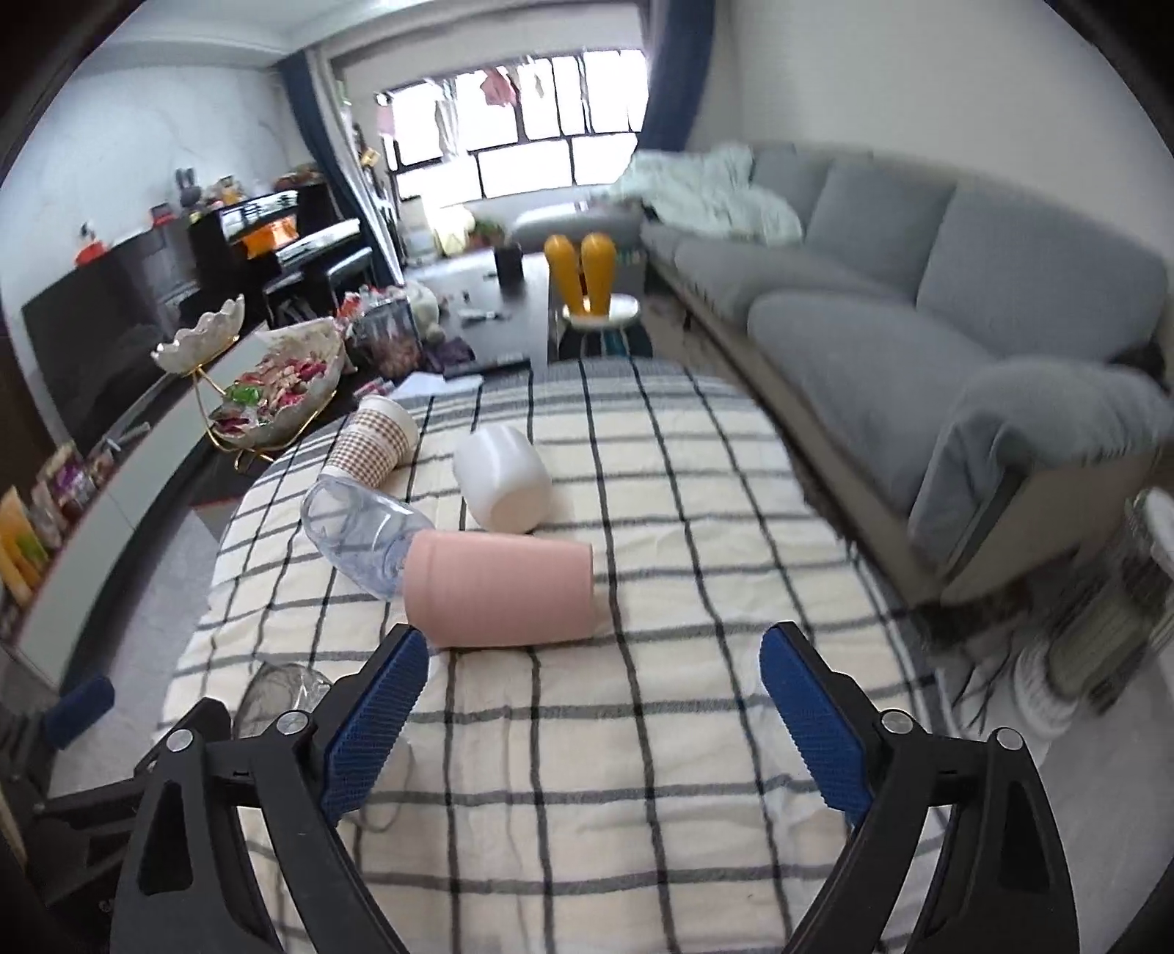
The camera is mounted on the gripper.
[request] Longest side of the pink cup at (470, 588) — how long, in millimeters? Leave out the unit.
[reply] 106
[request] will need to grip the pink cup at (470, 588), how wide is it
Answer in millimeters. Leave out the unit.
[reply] 65
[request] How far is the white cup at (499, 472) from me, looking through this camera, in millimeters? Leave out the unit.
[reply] 319
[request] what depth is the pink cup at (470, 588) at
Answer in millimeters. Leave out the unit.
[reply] 239
